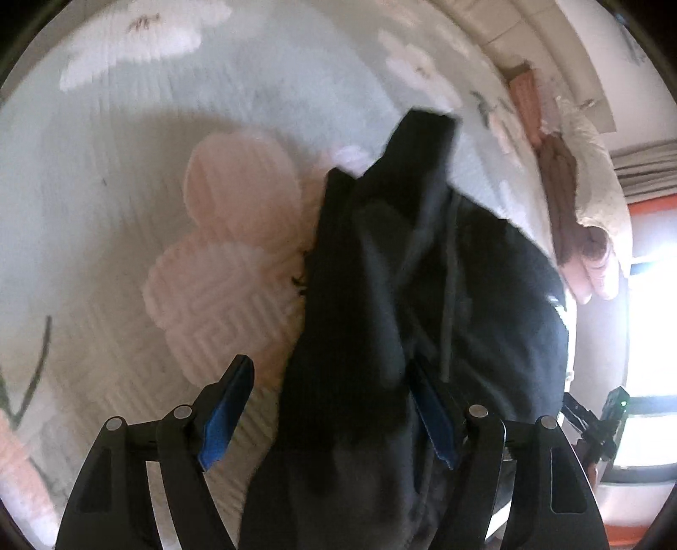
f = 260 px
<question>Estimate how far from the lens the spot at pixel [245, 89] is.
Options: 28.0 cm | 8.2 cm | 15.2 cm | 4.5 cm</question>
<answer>15.2 cm</answer>
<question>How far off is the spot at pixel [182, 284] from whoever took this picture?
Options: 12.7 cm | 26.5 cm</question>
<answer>12.7 cm</answer>
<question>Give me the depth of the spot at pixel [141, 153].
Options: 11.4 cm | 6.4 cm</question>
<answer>11.4 cm</answer>
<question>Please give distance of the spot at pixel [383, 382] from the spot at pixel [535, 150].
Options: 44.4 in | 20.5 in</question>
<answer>44.4 in</answer>
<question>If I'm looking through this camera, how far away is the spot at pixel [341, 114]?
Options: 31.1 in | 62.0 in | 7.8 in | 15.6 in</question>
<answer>7.8 in</answer>
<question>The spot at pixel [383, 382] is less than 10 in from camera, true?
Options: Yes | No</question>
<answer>Yes</answer>
